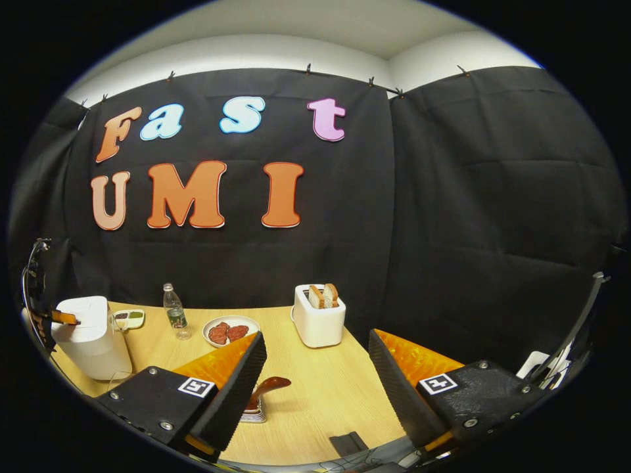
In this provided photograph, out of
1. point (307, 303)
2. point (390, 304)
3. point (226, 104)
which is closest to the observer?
point (307, 303)

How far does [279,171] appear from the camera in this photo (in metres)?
0.790

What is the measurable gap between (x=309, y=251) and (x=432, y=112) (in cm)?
96.6

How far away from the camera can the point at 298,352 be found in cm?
51.8

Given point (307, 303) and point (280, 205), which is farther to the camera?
point (280, 205)

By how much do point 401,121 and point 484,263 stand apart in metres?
0.892

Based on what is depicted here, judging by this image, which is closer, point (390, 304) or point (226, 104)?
point (226, 104)

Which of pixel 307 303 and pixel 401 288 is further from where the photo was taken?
pixel 401 288

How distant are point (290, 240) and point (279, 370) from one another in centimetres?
55.4

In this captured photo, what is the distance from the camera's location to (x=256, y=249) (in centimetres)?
80.9

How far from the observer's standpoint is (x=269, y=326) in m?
0.650

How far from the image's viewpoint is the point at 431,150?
0.759m

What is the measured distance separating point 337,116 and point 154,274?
1170 mm

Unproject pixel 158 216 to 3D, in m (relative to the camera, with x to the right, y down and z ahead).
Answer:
(-0.641, -0.097, 0.674)

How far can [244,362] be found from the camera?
93 mm

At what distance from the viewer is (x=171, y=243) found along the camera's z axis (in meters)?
0.706

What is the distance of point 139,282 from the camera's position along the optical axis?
26.47 inches

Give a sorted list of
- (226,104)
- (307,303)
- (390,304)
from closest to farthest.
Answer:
(307,303), (226,104), (390,304)

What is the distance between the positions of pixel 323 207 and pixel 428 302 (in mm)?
630

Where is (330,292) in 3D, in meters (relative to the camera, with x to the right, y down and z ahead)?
(0.043, 0.173, 0.556)

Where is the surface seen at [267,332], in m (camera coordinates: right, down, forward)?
(-0.159, 0.361, 0.619)

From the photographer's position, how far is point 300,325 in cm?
57.2

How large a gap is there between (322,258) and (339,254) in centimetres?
7.9
